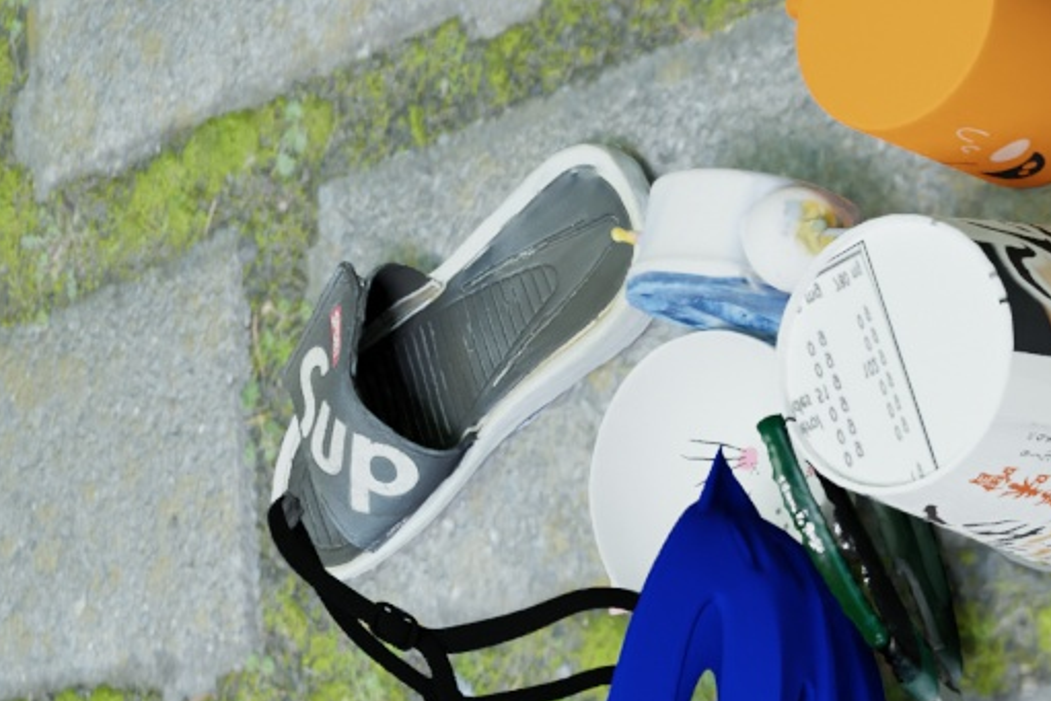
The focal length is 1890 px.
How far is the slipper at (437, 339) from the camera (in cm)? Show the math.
Opposite edges: (271, 493), (638, 163)
Actual size parallel to the image plane ~ 21.8 cm
Apparent size = sqrt((638 - 271)**2 + (493 - 163)**2) = 494 px
Distance = focal length * actual size / apparent size = 1890 * 21.8 / 494 = 83.4 cm
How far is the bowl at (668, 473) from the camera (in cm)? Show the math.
Opposite edges: (641, 358), (640, 589)
Actual size parallel to the image plane ~ 8.8 cm
Apparent size = sqrt((641 - 640)**2 + (589 - 358)**2) = 231 px
Distance = focal length * actual size / apparent size = 1890 * 8.8 / 231 = 72.0 cm
